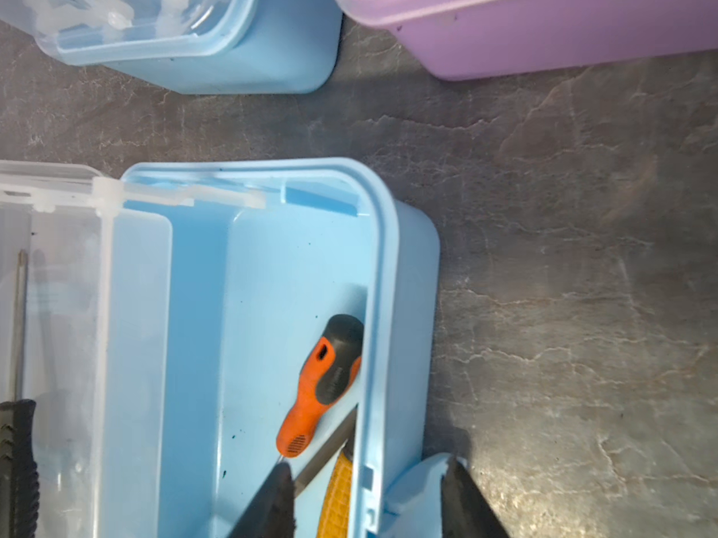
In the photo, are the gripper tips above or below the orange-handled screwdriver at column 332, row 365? Below
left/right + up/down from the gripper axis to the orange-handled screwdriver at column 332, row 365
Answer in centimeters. Left: 1.4 cm, down: 2.5 cm
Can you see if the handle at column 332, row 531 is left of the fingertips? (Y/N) Y
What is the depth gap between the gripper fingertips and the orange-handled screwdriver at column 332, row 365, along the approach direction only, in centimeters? 7.4 cm
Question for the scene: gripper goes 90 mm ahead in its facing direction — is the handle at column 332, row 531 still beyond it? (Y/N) N
